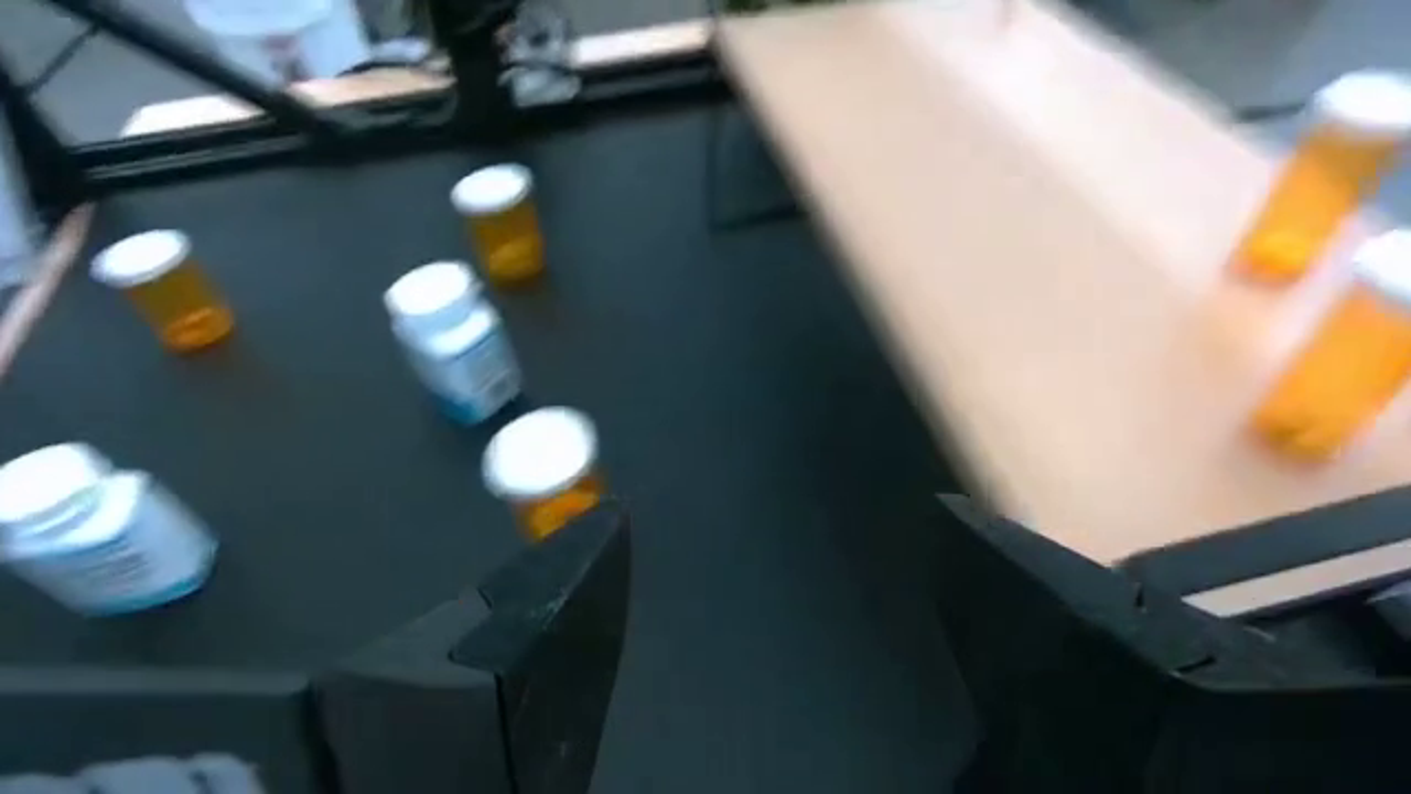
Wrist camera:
What's the camera depth reading for the tiny translucent orange pill bottle at column 1345, row 155? A rough figure will do.
21 centimetres
What's the z-distance of the white cap at column 541, row 453 from the camera? A rough figure will do.
32 centimetres
From this photo, how wide is the white cap at column 541, row 453? A rough figure will do.
5 centimetres
How far is the white bottle at column 104, row 541 from where the picture was taken? A rough figure will do.
31 centimetres
